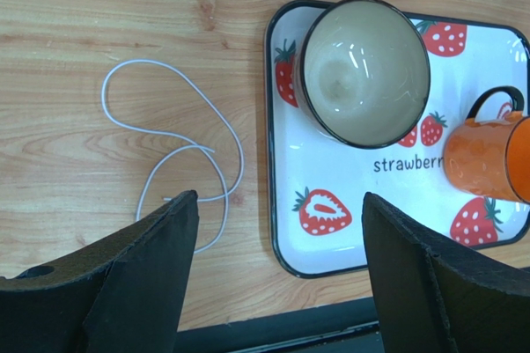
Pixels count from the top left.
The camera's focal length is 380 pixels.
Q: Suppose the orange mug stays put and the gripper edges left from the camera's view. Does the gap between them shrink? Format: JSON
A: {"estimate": "no"}
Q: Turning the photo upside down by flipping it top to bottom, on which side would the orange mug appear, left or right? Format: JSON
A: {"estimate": "right"}
